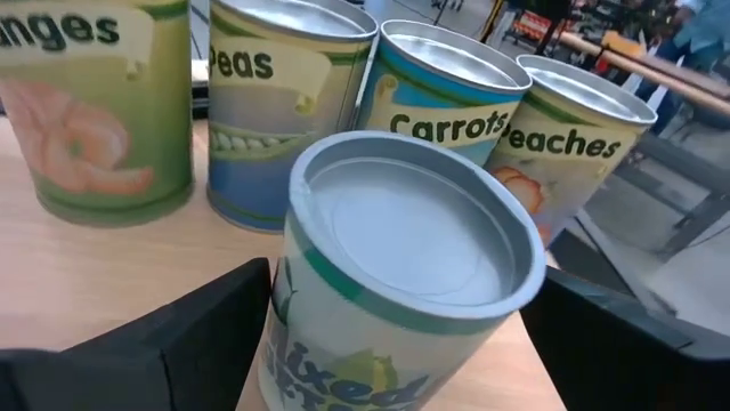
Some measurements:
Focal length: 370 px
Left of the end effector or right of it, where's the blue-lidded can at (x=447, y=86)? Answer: Right.
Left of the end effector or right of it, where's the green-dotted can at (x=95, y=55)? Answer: Left.
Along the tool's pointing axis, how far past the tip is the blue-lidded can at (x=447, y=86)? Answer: Approximately 4.4 cm.
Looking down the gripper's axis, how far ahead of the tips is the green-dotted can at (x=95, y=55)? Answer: Approximately 2.8 cm.
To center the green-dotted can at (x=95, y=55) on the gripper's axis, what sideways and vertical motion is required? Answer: 9.4 cm left and 6.0 cm up.
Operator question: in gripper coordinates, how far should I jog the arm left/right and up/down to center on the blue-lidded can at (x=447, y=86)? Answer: 2.0 cm right and 5.0 cm up.
